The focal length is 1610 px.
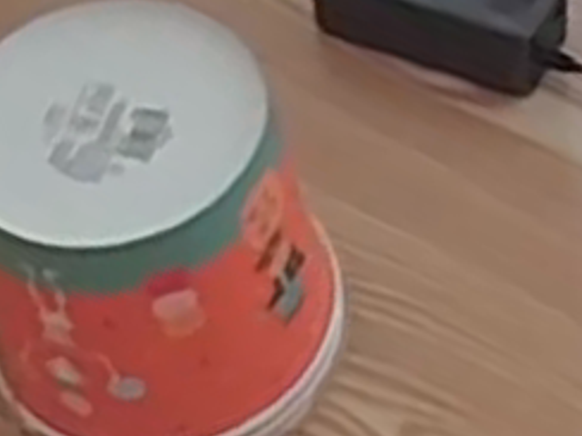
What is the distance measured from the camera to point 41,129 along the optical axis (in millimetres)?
661

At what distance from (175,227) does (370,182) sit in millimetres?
211

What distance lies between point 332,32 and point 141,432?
27.2cm

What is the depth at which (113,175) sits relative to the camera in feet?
2.111

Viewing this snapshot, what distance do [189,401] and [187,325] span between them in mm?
48

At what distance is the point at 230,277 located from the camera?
2.132 feet

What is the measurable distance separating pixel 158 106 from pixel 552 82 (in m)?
0.254

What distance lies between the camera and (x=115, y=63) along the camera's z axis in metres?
0.670

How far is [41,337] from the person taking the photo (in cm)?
65.8

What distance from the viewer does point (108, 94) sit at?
66.6 cm

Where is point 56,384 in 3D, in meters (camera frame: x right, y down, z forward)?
(-0.098, 0.070, 0.680)

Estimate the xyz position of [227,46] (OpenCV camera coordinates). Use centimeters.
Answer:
(-2.6, -7.1, 67.2)

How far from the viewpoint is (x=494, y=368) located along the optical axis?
2.429 feet

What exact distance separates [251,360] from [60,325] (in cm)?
8.6

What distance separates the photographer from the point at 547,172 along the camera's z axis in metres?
0.802

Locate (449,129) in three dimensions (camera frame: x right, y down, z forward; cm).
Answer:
(8.2, -4.6, 83.0)

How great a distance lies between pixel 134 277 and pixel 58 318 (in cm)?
4.2

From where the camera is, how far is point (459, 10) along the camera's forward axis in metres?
0.811
